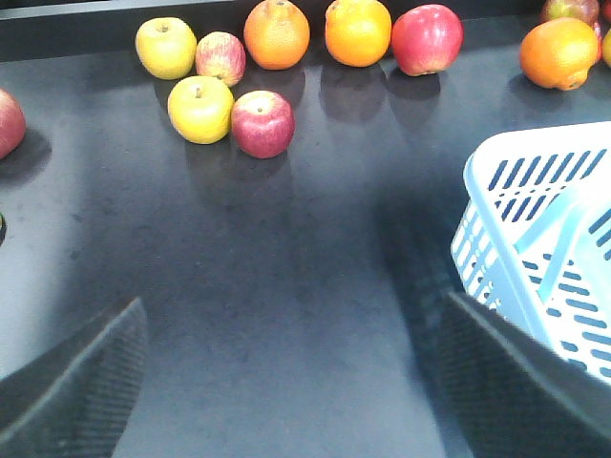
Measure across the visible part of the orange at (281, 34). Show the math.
True size ≈ 9.0 cm
Edge pixels: (243, 34), (309, 34)
Apparent size = 309 - 243 = 66 px
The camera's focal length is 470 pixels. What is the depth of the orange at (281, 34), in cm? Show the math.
Depth = focal length · true size / apparent size = 470 · 9.0 / 66 = 64.1 cm
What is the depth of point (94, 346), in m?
0.092
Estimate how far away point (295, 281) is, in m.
0.497
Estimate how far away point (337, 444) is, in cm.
41.3
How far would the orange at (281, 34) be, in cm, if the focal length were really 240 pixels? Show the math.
Depth = focal length · true size / apparent size = 240 · 9.0 / 66 = 32.7 cm
